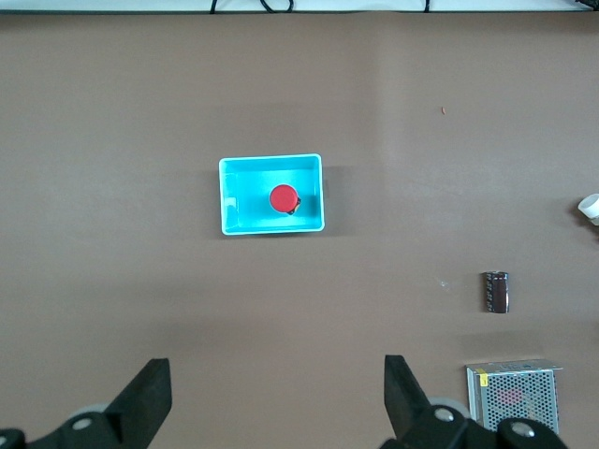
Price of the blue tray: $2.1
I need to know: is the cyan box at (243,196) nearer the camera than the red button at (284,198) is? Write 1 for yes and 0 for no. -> 0
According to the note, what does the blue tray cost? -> The blue tray costs $2.1.
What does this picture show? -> It shows a brownish-grey surface seen from above, with a few objects on it and black robot parts at the bottom edge.
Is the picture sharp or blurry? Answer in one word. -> Sharp
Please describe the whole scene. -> A bright blue tray holding a round red object sits on a plain brownish-grey surface. To the right are a dark cylinder, a perforated metal box and part of a white object at the edge. Black robot arm parts reach in from the bottom.
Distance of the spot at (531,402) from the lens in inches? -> 21.0
